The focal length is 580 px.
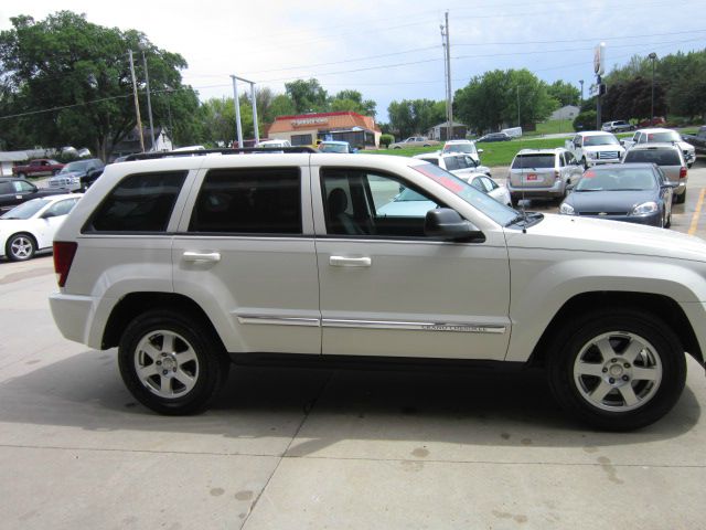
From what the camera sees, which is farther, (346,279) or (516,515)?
(346,279)

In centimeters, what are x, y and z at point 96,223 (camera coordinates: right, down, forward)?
(-189, -31, 431)

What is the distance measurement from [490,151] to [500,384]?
4247cm

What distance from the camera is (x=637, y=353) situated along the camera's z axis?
3643 millimetres

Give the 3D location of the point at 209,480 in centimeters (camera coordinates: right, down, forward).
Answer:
(-84, 125, 340)

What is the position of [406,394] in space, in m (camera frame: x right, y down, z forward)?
(0.42, 1.01, 4.56)

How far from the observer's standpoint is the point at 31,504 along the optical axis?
3264 mm

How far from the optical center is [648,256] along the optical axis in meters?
3.58

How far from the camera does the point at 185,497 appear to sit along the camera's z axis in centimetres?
324

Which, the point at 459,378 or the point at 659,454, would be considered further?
the point at 459,378

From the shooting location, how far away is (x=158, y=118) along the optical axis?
2400 inches

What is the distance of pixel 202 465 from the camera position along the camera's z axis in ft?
11.8

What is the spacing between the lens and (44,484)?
3.47 meters

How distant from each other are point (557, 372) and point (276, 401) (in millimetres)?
2104

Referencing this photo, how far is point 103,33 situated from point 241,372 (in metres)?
59.3

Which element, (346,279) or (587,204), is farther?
(587,204)

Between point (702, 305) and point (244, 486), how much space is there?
2.90m

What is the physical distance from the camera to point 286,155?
4066 mm

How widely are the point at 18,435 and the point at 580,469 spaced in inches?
149

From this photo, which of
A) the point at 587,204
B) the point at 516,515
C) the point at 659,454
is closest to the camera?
the point at 516,515

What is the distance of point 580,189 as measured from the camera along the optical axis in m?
11.3

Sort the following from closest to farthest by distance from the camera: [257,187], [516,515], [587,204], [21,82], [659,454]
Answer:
[516,515] < [659,454] < [257,187] < [587,204] < [21,82]

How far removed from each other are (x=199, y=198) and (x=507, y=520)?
2845 mm
